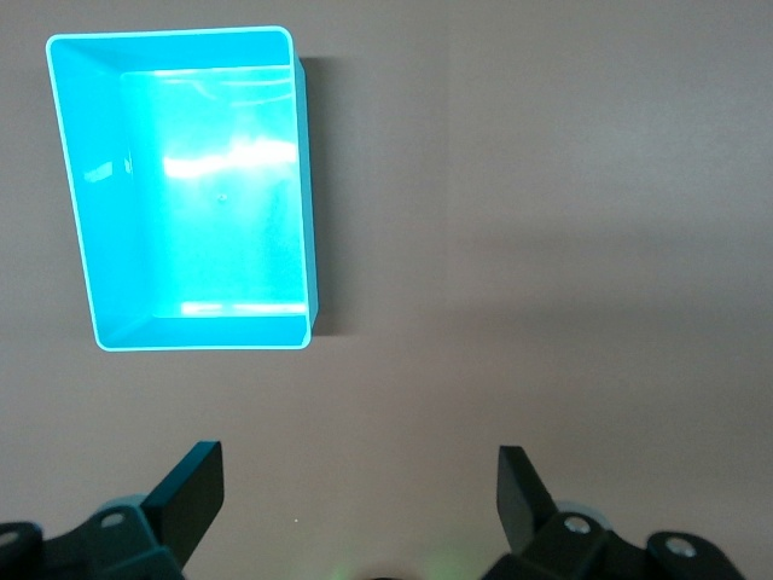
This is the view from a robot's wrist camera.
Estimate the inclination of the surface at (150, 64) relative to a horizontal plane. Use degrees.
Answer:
Around 85 deg.
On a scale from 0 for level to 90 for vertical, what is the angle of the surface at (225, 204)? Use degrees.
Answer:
Around 0 deg.
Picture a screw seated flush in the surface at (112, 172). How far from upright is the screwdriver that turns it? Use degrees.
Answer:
Around 85 deg.
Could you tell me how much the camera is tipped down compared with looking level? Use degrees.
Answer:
Around 78 deg.
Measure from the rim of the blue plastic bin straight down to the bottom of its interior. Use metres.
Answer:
Around 0.096 meters.
